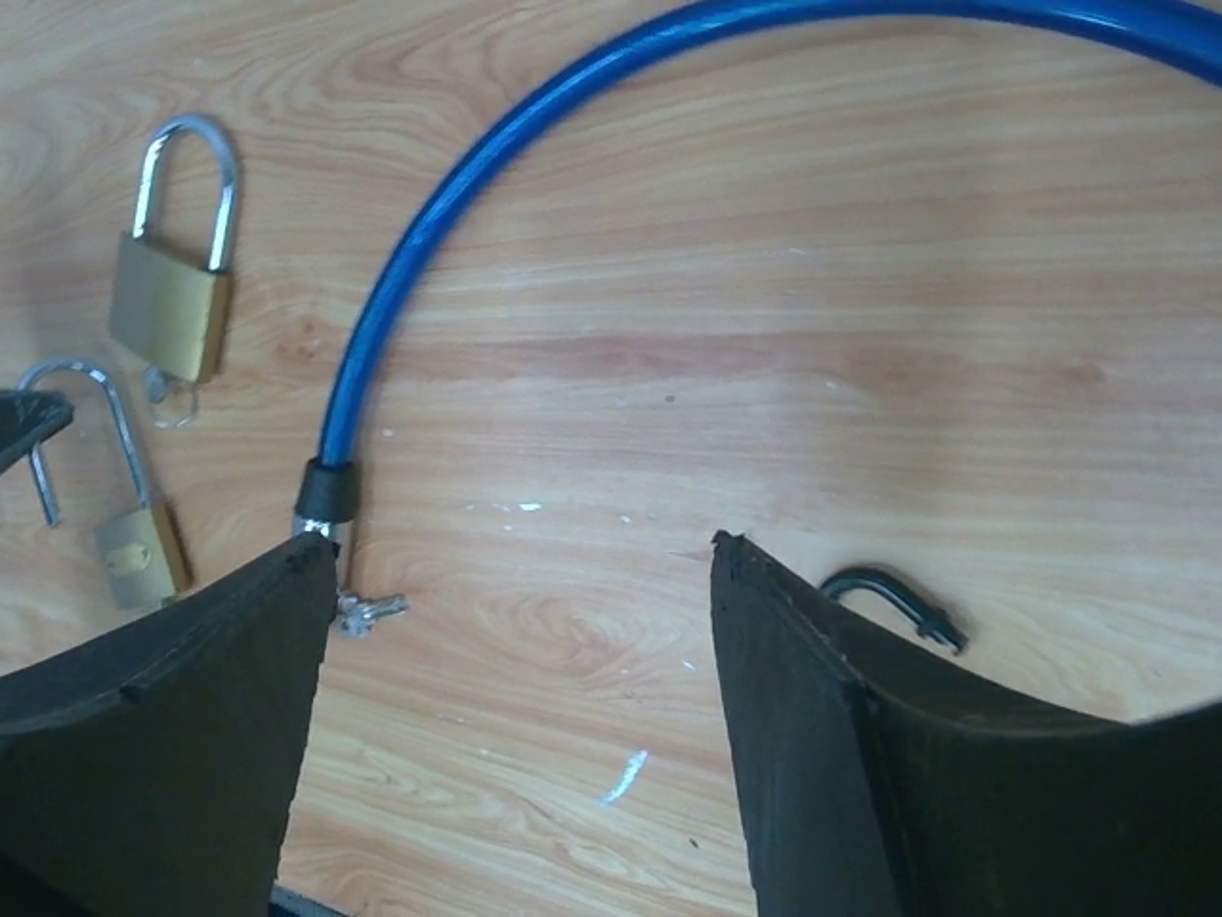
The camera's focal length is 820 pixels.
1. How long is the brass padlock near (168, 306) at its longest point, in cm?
Approximately 11.3cm.
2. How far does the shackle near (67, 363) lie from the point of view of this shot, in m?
The shackle near (67, 363) sits about 0.430m away.
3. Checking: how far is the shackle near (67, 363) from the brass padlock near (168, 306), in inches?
Estimated: 4.3in.
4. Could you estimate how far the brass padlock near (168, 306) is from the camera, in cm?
It's about 36.3cm away.
